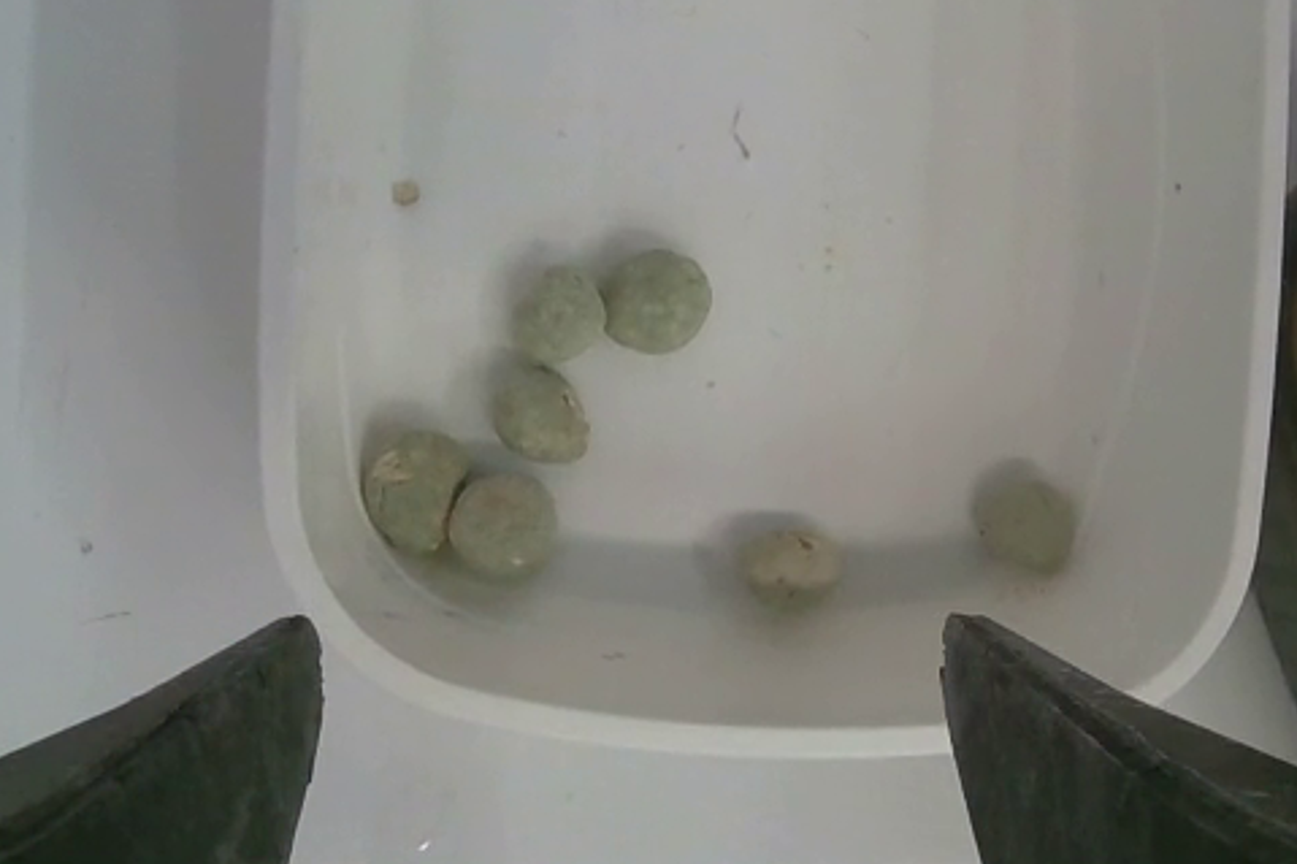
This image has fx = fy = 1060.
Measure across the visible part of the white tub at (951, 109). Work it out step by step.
Physical size ≈ 27.6 cm
Edges: (264, 307), (1273, 307)
Size in pixels = 1273 − 264 = 1009 px
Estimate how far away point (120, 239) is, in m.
0.315
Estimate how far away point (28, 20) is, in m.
0.311
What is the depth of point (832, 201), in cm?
35.6
